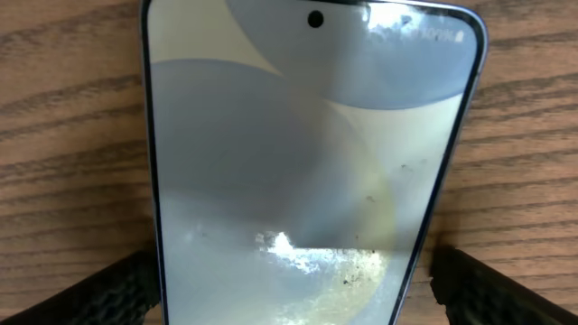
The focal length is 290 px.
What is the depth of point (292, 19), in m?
0.06
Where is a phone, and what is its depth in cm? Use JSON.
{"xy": [310, 93], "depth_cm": 6.6}
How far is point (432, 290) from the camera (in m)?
0.10
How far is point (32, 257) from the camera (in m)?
0.10
